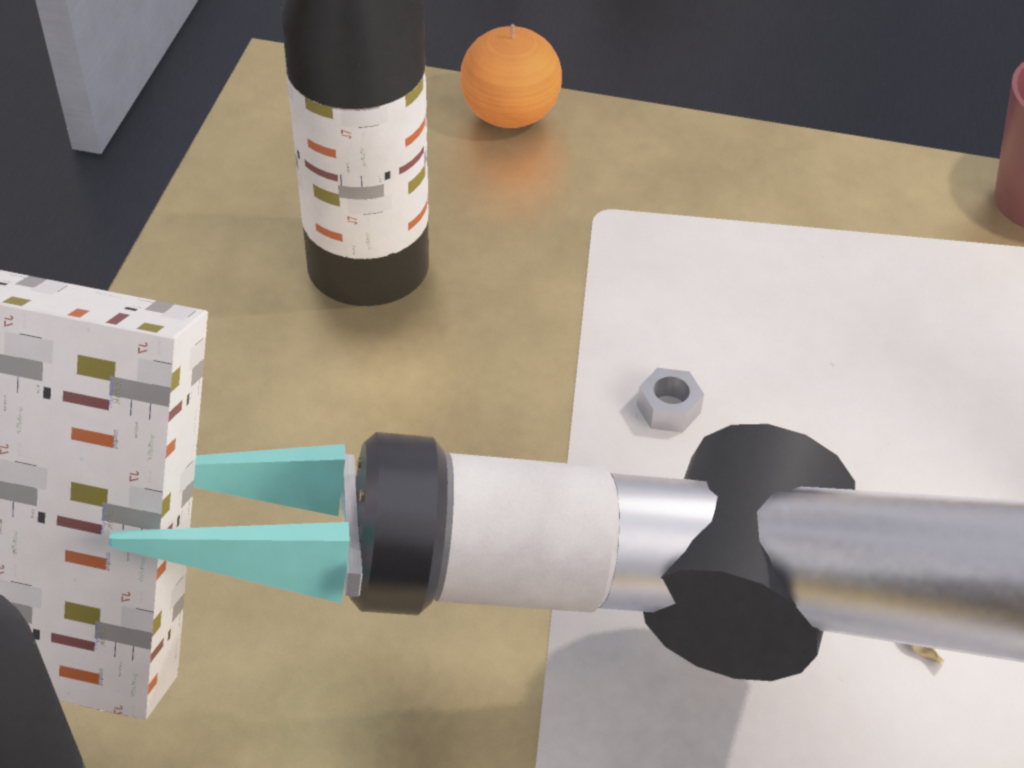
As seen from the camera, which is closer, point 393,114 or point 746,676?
point 746,676

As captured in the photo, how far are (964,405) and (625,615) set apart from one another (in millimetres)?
251

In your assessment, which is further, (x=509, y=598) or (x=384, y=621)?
(x=384, y=621)

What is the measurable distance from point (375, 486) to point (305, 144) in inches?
10.99

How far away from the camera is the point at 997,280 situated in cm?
94.1

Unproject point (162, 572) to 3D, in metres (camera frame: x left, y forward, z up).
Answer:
(0.146, 0.626, -0.079)

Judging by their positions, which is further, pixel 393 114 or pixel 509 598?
pixel 393 114

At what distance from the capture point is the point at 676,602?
0.66 meters

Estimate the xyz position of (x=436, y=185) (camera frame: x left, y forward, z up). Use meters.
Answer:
(0.050, 0.987, 0.130)

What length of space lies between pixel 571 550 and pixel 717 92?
167.5 centimetres

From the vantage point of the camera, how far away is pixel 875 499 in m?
0.62

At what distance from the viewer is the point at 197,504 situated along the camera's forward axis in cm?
81.1

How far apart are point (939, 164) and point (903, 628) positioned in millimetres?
507

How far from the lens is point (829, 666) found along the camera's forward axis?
75.4 cm

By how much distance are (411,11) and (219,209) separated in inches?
9.50

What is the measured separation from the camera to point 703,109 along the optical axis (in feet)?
7.17

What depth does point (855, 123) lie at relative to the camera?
2175 millimetres

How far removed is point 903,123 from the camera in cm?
217.8

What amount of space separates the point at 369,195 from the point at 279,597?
231 mm

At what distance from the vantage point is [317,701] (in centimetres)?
73.4

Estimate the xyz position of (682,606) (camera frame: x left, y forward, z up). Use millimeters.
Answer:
(-75, 660, -98)
